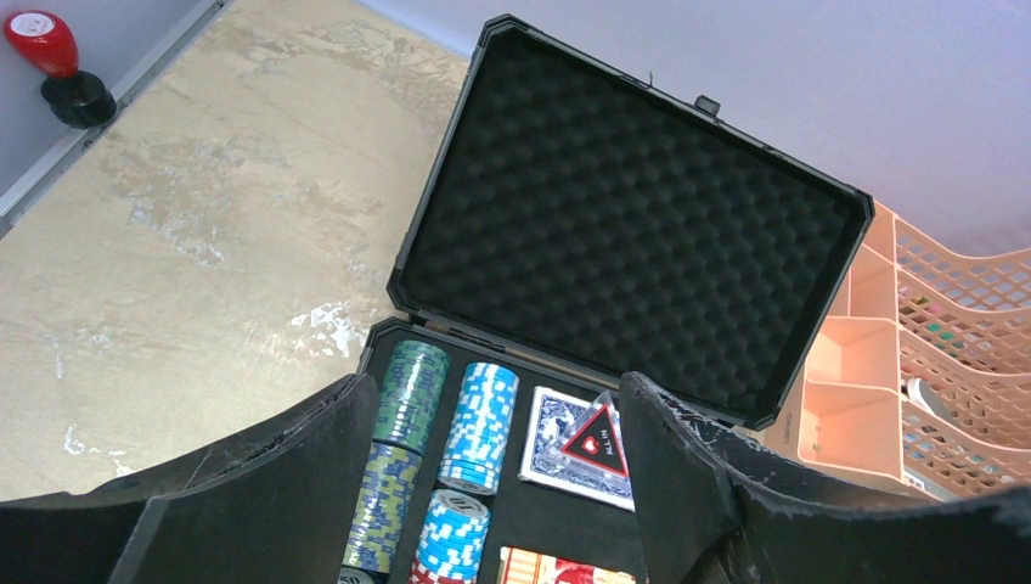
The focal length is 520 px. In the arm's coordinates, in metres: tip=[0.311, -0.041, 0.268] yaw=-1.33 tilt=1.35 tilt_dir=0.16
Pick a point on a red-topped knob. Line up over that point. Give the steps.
Red-topped knob: at (37, 33)
Going straight down, the gripper lands at: (392, 487)
Offset right in the image ~ -0.273 m
Offset up in the image ~ 0.277 m
Image right, in the arm's axes = (cos(yaw), sin(yaw)) = (cos(-1.33), sin(-1.33)) = (0.238, -0.971)
Image up, in the arm's axes = (-sin(yaw), cos(yaw)) = (0.971, 0.238)
Move = offset right * image right + offset up * image up = -0.273 * (0.238, -0.971) + 0.277 * (0.971, 0.238) = (0.204, 0.331) m
Goal = tip + move = (0.311, -0.041) + (0.204, 0.331) = (0.515, 0.290) m
Distance to move = sqrt(0.204**2 + 0.331**2) = 0.389 m
Already lined up (within 0.02 m)? 0.389 >= 0.02, so no
